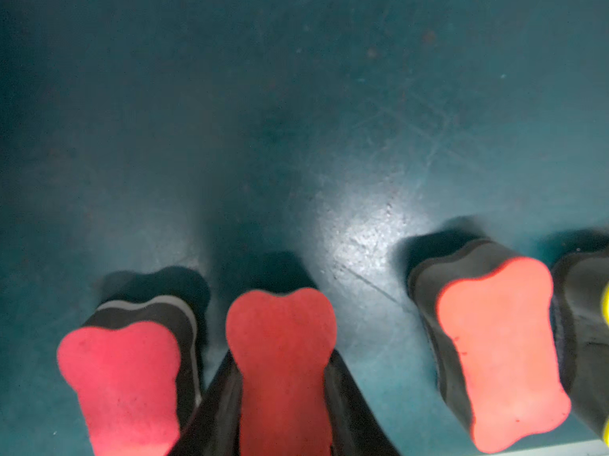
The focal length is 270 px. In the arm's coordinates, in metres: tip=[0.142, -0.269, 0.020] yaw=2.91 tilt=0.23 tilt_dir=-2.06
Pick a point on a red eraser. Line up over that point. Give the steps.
Red eraser: pixel (281, 328)
Going straight down, the gripper lands at: (284, 363)
Offset right in the image ≈ -0.002 m
Offset up in the image ≈ 0.021 m
Image right, in the arm's axes = (cos(yaw), sin(yaw)) = (cos(2.91), sin(2.91)) = (-0.973, 0.230)
Image up, in the arm's axes = (-sin(yaw), cos(yaw)) = (-0.230, -0.973)
Move = offset right × image right + offset up × image up = -0.002 × (-0.973, 0.230) + 0.021 × (-0.230, -0.973) = (-0.003, -0.021) m
Goal = tip + move = (0.142, -0.269) + (-0.003, -0.021) = (0.139, -0.290) m
Length of the move = √((-0.003)² + (-0.021)²) = 0.021 m
Lined up before the move (within 0.02 m)? 0.021 ≥ 0.02, so no
